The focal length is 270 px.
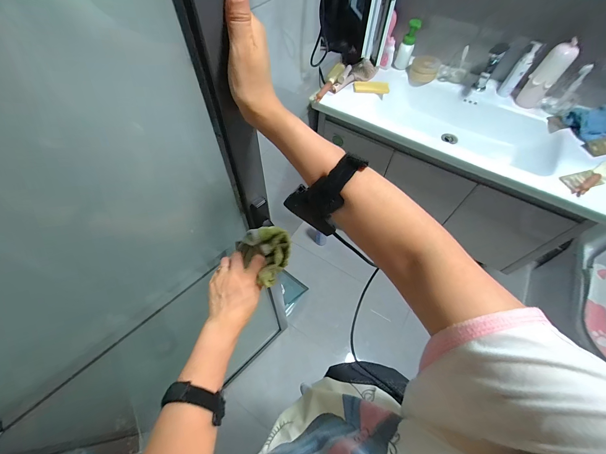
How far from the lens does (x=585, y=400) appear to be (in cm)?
15.0

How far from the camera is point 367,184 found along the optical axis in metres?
0.261

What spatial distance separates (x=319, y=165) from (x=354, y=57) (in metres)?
0.978

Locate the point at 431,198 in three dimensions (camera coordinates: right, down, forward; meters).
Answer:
(0.561, -0.124, 1.161)

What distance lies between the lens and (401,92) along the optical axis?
4.324ft

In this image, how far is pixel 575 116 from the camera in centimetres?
88.2

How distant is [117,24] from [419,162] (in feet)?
3.112

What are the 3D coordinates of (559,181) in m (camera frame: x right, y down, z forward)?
(0.780, -0.138, 0.810)

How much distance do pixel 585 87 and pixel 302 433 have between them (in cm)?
164.7

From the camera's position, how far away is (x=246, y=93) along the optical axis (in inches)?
9.95

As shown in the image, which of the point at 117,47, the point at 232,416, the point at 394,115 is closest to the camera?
the point at 117,47

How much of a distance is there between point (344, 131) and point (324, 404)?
3.310 ft

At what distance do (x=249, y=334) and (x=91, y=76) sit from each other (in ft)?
3.681

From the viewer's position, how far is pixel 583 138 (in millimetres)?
897

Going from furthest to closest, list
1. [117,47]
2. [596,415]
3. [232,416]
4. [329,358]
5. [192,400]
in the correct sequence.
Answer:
[329,358] → [232,416] → [117,47] → [192,400] → [596,415]

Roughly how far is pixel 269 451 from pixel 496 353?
35.7 centimetres

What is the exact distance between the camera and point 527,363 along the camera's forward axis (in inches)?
6.71

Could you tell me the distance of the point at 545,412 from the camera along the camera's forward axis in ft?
0.514

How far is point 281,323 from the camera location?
1.260 m

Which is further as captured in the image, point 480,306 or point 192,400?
point 192,400

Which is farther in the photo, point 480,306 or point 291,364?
point 291,364

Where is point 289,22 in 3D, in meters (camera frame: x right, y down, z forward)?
(-0.037, -0.546, 0.711)
